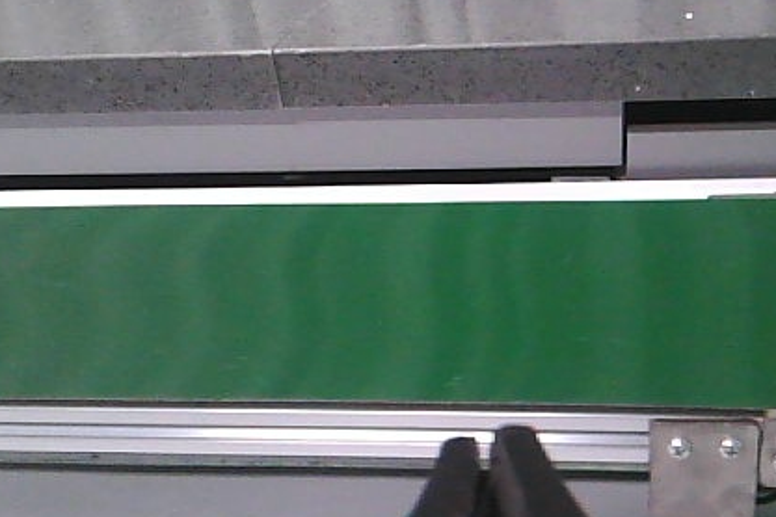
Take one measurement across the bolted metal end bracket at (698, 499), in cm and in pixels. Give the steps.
Actual size ≈ 3.3 cm
Edges: (650, 499), (754, 499)
Size in the image = 754 - 650 = 104 px
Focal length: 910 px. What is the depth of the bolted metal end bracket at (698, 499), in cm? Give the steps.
Distance from the camera = focal length × actual size / size in the image = 910 × 3.3 / 104 = 28.9 cm
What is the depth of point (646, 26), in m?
0.576
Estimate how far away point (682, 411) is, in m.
0.289
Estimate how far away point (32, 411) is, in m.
0.314
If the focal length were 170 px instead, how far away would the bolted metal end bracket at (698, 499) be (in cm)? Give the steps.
Distance from the camera = focal length × actual size / size in the image = 170 × 3.3 / 104 = 5.4 cm
